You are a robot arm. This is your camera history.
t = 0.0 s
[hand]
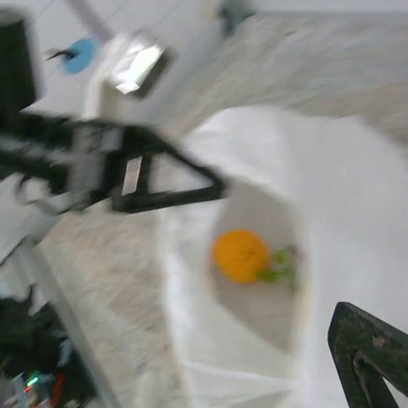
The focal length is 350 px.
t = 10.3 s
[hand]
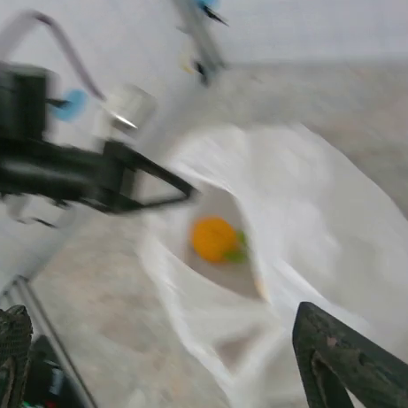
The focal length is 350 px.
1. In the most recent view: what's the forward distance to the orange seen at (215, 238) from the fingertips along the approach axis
34.2cm
